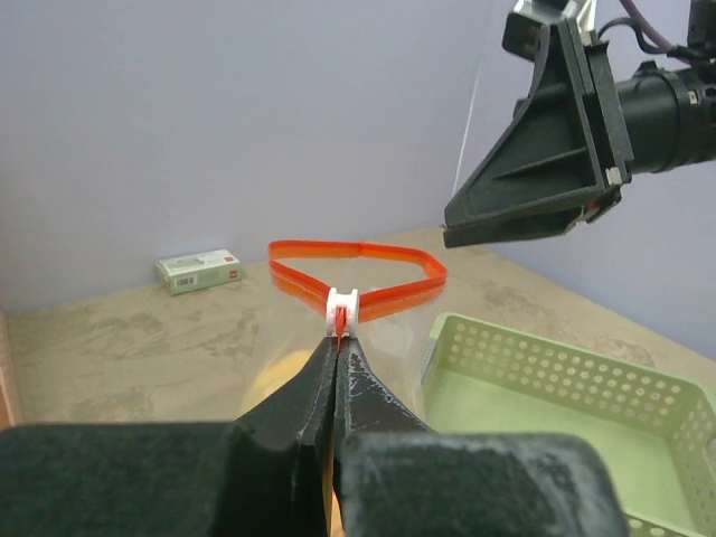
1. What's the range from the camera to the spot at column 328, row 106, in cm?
Approx. 74.5cm.
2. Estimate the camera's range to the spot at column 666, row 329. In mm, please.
Approx. 737mm.
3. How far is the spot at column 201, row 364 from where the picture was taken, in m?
Approx. 0.520m.
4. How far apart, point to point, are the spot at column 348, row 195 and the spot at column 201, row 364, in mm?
Approx. 452mm.
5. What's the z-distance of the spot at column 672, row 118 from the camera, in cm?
Approx. 23.4cm.
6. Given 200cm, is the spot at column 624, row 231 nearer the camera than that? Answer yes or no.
Yes.
